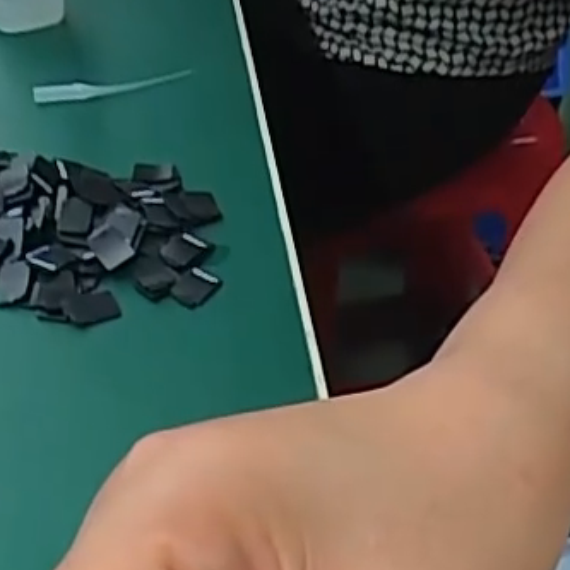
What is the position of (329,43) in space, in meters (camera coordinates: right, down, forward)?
(0.036, -0.200, 0.836)

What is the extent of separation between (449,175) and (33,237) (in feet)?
2.046

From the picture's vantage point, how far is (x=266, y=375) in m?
0.279

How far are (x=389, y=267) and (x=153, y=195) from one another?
1215mm

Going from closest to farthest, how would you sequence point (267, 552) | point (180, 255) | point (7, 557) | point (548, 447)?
point (267, 552)
point (548, 447)
point (7, 557)
point (180, 255)

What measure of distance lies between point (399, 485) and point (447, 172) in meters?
0.765

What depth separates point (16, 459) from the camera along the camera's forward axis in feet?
0.837

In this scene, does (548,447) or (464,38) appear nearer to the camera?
(548,447)

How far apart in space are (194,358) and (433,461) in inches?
5.82

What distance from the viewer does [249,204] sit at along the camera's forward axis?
34.5 centimetres

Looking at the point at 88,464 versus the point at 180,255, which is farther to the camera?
the point at 180,255

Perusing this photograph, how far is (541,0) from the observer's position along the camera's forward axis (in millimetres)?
809

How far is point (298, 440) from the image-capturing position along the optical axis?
14.0 centimetres

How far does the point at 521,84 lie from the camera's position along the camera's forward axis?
0.854m

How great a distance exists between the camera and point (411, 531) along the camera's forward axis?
138mm

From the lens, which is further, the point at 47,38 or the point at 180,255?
the point at 47,38

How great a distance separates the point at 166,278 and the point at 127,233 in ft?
0.069

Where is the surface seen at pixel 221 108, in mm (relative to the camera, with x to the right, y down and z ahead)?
(-26, -72, 405)

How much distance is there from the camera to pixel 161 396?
276 millimetres

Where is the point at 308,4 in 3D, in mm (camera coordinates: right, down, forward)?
(19, -234, 844)

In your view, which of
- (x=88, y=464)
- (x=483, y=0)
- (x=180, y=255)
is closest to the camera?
(x=88, y=464)

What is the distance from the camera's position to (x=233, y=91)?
0.411m
